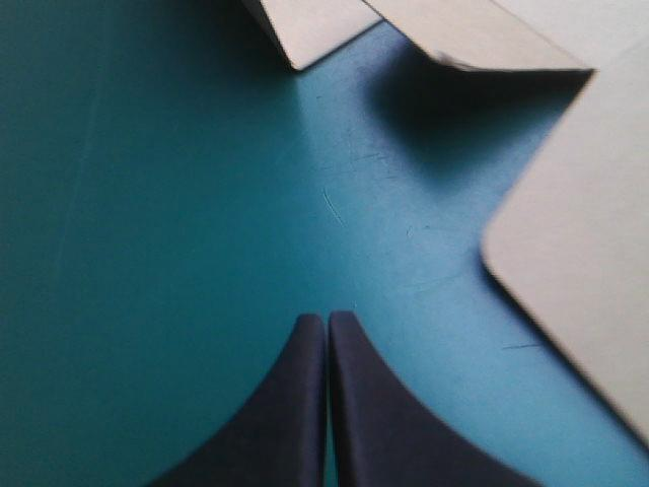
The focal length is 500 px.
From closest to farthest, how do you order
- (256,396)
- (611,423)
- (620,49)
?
(256,396)
(611,423)
(620,49)

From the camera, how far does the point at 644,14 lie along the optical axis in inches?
9.10

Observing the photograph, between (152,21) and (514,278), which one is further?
(152,21)

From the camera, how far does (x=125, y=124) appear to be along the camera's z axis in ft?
0.854

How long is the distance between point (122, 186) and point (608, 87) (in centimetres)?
22.8

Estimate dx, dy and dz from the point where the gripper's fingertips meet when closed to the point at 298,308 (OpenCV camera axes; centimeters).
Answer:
(-1.1, 0.6, 9.0)

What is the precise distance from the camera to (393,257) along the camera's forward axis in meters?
0.212

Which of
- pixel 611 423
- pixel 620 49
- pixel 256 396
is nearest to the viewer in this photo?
pixel 256 396

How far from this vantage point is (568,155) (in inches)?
8.42

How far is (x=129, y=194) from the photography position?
24.5 centimetres

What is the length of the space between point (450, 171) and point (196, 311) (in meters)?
0.127

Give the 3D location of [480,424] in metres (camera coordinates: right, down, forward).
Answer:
(0.058, 0.075, 0.184)

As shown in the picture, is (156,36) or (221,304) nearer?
(221,304)

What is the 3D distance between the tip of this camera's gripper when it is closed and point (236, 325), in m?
0.101

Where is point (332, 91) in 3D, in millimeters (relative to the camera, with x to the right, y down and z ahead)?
(6, -62, 246)

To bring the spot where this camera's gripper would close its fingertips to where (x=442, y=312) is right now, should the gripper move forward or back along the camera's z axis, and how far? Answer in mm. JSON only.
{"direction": "forward", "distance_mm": 80}

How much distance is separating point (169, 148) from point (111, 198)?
0.122 ft

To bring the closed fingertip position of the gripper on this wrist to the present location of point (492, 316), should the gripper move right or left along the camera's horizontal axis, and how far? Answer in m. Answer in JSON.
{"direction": "right", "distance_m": 0.065}

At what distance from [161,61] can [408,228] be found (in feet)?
0.528

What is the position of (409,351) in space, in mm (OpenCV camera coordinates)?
(35, 52, 197)

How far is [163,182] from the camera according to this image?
0.800ft

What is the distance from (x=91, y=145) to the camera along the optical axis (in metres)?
0.259

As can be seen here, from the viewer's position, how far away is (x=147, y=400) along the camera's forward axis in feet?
0.685

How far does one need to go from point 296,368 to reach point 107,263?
172 millimetres

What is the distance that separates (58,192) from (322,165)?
134 millimetres

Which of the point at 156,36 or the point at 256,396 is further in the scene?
the point at 156,36

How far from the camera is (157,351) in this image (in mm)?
215
